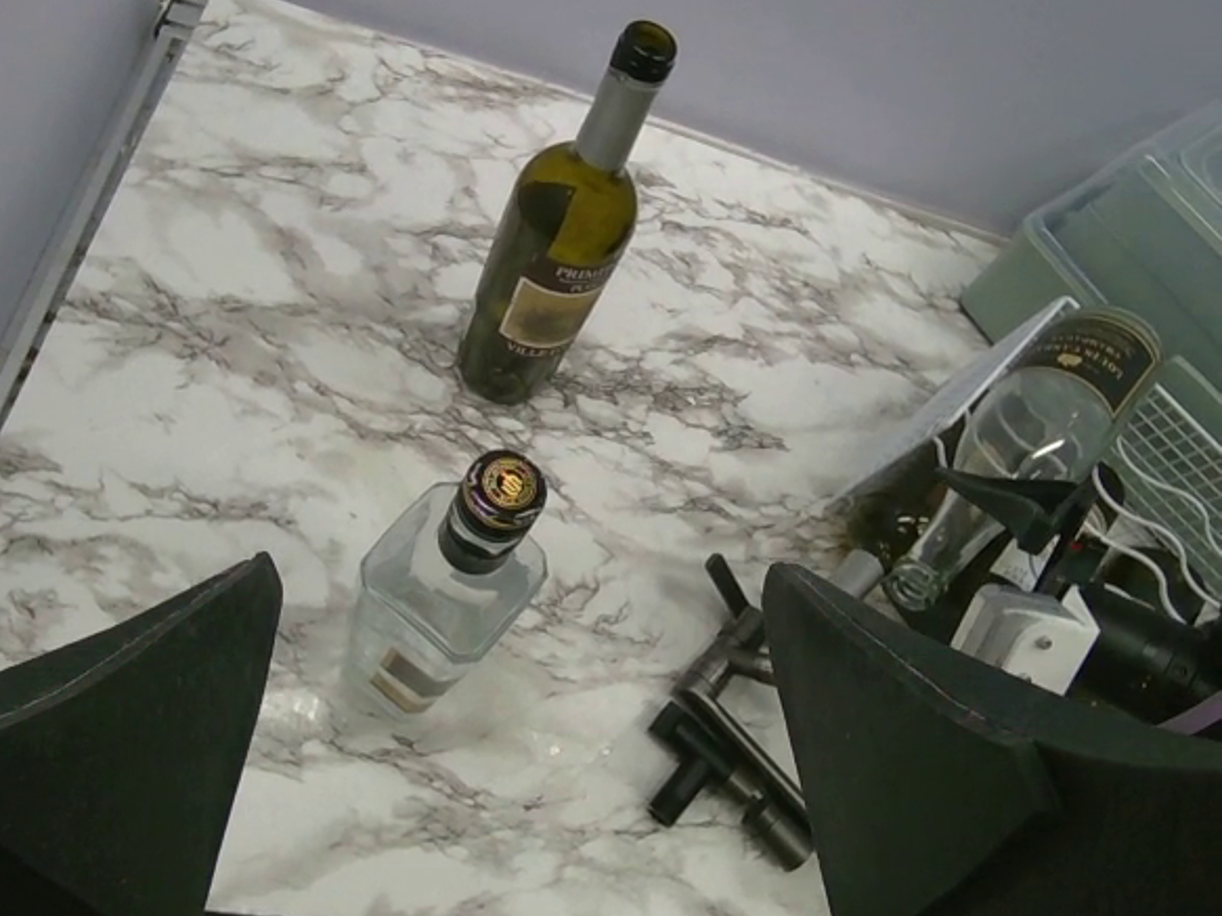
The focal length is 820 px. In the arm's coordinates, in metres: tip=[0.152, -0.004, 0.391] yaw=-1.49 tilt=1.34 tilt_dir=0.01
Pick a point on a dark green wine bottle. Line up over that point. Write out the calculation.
Dark green wine bottle: at (566, 223)
Going straight down, the gripper lands at: (348, 786)
Error right in the picture: about 0.074 m
Error up in the picture: about 0.278 m
Picture right, in the arm's axes = (cos(yaw), sin(yaw)) = (cos(-1.49), sin(-1.49)) = (0.081, -0.997)
Picture up, in the arm's axes = (-sin(yaw), cos(yaw)) = (0.997, 0.081)
Move = error right * picture right + error up * picture up = 0.074 * (0.081, -0.997) + 0.278 * (0.997, 0.081) = (0.283, -0.051) m
New position = tip + move = (0.152, -0.004) + (0.283, -0.051) = (0.435, -0.055) m
Length of the move = sqrt(0.283^2 + (-0.051)^2) = 0.288 m
Lined up before moving (within 0.02 m)? 0.288 >= 0.02, so no
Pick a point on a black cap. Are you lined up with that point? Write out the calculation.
Black cap: at (646, 47)
Going straight down, the gripper lands at: (348, 786)
Error right in the picture: about 0.078 m
Error up in the picture: about 0.293 m
Picture right, in the arm's axes = (cos(yaw), sin(yaw)) = (cos(-1.49), sin(-1.49)) = (0.081, -0.997)
Picture up, in the arm's axes = (-sin(yaw), cos(yaw)) = (0.997, 0.081)
Move = error right * picture right + error up * picture up = 0.078 * (0.081, -0.997) + 0.293 * (0.997, 0.081) = (0.298, -0.054) m
New position = tip + move = (0.152, -0.004) + (0.298, -0.054) = (0.450, -0.058) m
Length of the move = sqrt(0.298^2 + (-0.054)^2) = 0.303 m
Lined up (within 0.02 m)? 0.303 >= 0.02, so no
